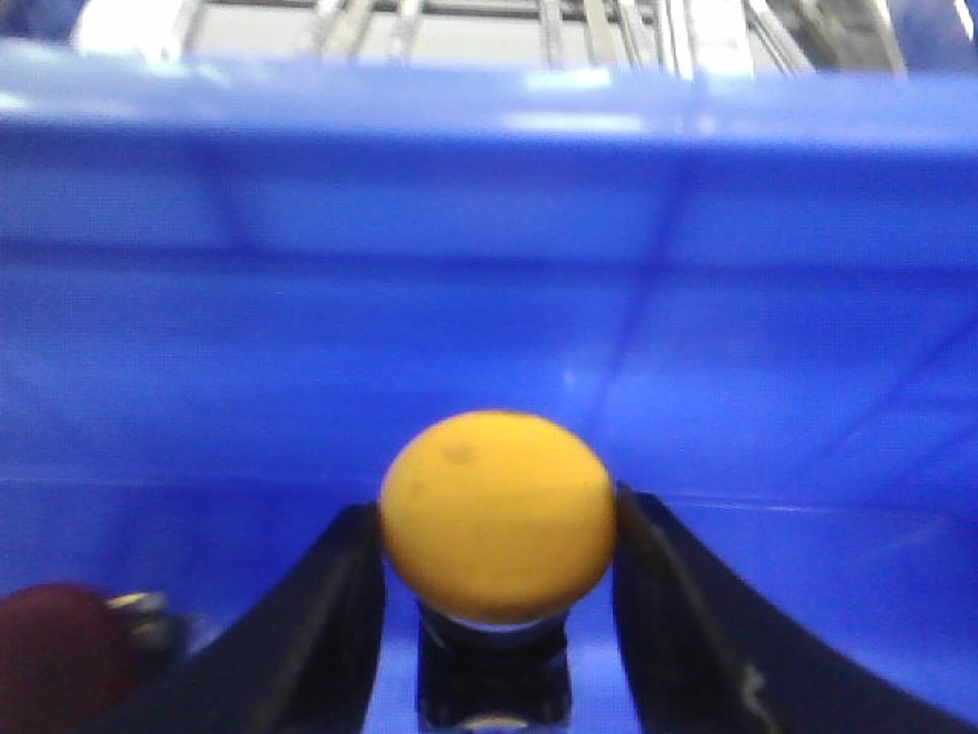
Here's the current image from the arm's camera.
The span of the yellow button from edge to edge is three centimetres.
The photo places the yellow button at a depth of eleven centimetres.
